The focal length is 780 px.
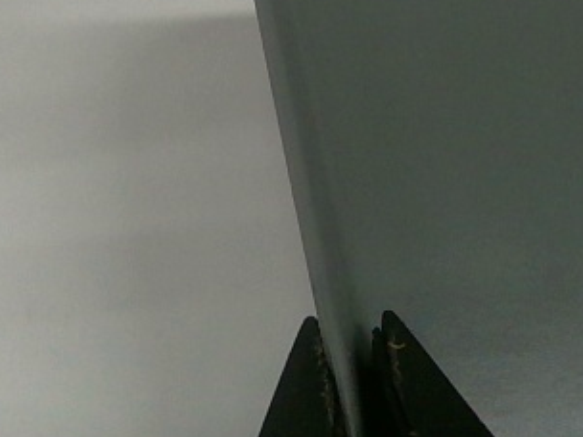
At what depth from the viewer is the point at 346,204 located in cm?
11.8

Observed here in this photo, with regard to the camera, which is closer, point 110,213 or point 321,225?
point 321,225

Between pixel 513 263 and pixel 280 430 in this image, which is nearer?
pixel 280 430

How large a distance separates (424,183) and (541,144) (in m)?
0.021

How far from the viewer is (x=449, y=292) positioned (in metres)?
0.109

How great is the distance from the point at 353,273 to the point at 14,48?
0.452ft

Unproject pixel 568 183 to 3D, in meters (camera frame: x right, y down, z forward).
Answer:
(0.043, -0.006, 0.120)

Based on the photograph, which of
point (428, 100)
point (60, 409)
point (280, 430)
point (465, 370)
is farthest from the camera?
point (60, 409)

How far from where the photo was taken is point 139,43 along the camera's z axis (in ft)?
0.694

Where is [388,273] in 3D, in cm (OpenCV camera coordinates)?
(1.3, 0.8, 11.0)

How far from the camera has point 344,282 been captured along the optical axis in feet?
0.353

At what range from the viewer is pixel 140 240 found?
186 mm

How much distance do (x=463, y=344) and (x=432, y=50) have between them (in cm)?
5.2

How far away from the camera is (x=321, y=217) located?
11.5cm

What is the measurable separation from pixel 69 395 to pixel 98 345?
1.2 centimetres

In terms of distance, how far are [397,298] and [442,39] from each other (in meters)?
0.049

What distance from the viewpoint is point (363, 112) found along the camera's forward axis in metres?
0.125

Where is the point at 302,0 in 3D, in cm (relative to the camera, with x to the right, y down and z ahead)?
(0.2, -3.8, 13.2)

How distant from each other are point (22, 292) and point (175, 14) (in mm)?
90

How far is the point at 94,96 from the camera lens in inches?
7.96

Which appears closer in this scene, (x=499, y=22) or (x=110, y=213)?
(x=499, y=22)

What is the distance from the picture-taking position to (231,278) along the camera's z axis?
7.28 inches

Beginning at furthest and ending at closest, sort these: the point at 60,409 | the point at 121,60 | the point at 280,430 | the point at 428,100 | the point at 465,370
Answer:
the point at 121,60, the point at 60,409, the point at 428,100, the point at 465,370, the point at 280,430
